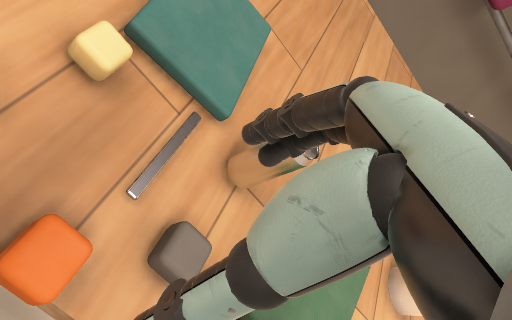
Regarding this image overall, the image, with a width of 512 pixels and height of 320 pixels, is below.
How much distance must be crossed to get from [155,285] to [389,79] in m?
1.069

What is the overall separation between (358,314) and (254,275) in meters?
0.730

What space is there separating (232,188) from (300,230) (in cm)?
52.2

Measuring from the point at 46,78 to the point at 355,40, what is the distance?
937 mm

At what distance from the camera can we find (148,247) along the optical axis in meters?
0.468

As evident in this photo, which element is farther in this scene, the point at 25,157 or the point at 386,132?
the point at 25,157

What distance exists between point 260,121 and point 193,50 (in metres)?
0.457

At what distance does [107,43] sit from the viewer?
18.23 inches

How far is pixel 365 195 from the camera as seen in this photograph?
7.5 cm

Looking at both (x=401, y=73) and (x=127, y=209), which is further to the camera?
(x=401, y=73)

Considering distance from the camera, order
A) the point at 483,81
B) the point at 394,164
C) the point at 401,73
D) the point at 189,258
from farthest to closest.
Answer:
1. the point at 483,81
2. the point at 401,73
3. the point at 189,258
4. the point at 394,164

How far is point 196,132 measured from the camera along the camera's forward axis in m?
0.582

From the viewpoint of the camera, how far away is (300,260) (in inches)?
3.22

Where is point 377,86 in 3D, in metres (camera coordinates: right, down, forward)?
(0.033, -0.020, 0.105)

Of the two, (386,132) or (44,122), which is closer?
(386,132)

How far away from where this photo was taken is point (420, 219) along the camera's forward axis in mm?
65

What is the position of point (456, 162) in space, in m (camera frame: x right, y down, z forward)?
(0.035, 0.000, 0.067)

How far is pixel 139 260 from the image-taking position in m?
0.455

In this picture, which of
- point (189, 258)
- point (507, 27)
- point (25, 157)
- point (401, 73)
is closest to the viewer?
point (25, 157)

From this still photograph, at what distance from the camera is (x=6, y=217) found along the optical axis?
371mm

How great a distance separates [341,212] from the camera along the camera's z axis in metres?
0.076

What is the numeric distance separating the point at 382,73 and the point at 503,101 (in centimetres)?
137.8

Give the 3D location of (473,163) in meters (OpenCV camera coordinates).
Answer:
(0.038, 0.001, 0.066)
